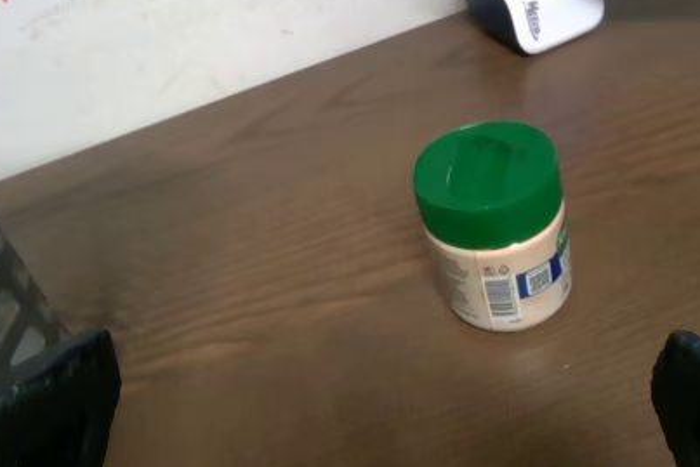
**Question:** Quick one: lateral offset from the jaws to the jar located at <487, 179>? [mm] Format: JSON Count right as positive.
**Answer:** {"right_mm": 47}

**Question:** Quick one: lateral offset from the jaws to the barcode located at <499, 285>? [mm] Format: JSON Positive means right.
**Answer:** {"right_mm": 54}

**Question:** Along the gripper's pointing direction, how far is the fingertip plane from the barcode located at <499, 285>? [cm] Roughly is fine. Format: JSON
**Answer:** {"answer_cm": 13}

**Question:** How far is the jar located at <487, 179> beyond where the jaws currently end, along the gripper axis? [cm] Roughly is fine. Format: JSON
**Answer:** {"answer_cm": 15}

